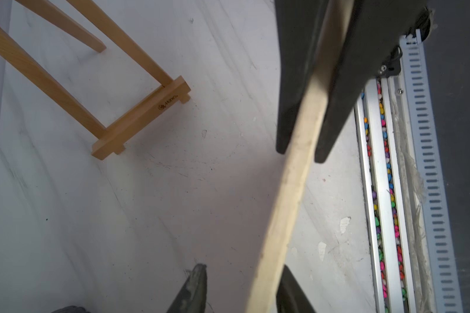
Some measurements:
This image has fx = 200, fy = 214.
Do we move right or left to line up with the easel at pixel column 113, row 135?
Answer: Left.
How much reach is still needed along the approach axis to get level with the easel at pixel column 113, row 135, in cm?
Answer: 24.9 centimeters.
